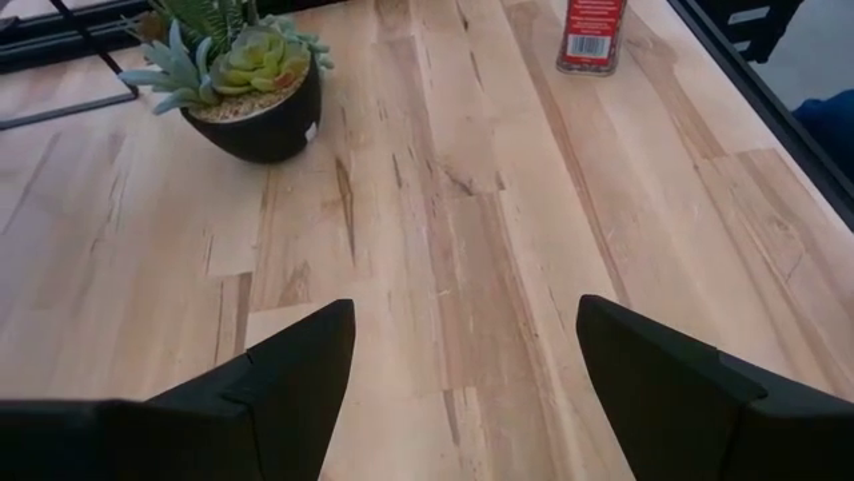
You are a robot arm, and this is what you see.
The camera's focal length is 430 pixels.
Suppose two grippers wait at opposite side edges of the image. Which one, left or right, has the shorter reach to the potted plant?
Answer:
left
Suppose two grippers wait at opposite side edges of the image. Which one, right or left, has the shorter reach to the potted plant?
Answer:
left
